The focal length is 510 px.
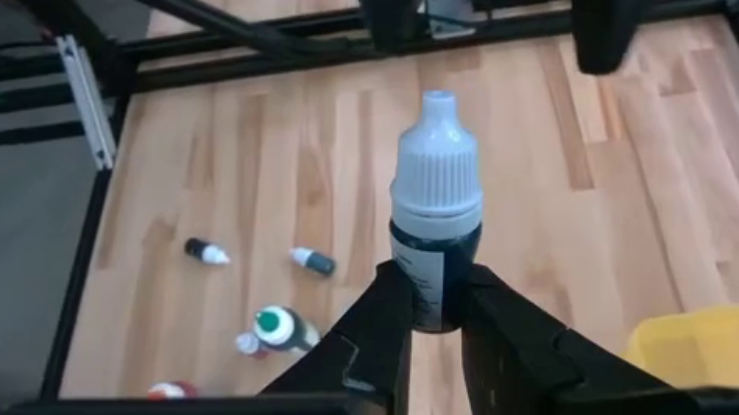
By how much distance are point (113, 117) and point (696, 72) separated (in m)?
0.692

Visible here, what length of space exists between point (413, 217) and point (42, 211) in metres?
1.946

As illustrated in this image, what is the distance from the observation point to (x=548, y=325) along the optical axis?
7.7cm

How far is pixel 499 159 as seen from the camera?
526 mm

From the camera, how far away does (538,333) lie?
2.94 inches

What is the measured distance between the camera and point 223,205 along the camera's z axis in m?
0.569

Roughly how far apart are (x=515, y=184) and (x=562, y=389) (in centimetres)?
47.0

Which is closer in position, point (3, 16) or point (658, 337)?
point (658, 337)

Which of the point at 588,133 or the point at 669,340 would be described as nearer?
the point at 669,340

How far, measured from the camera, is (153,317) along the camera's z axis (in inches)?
20.67

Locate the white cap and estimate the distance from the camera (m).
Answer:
(435, 184), 0.088 m

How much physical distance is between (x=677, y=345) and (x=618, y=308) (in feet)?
0.178

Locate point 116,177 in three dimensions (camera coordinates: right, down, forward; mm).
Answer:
(-300, -36, 616)

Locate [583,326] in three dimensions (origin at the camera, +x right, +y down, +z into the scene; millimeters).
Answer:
(190, 105, 438)

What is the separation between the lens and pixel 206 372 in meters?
0.489

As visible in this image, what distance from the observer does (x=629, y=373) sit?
2.46 inches

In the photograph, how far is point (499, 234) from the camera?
0.490 meters

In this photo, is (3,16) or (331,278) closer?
(331,278)
